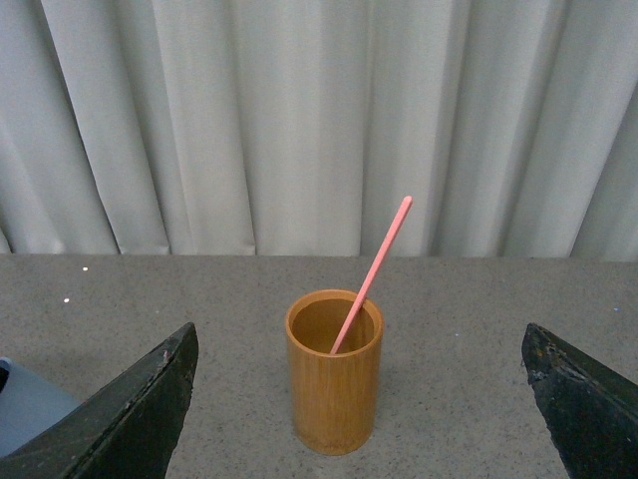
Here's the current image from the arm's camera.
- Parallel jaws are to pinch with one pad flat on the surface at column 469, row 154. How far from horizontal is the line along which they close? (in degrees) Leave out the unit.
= 1
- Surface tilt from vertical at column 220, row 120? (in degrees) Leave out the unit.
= 0
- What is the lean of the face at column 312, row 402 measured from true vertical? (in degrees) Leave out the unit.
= 0
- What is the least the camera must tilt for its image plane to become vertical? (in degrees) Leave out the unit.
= 31
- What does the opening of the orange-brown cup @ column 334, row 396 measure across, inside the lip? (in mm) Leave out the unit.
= 73
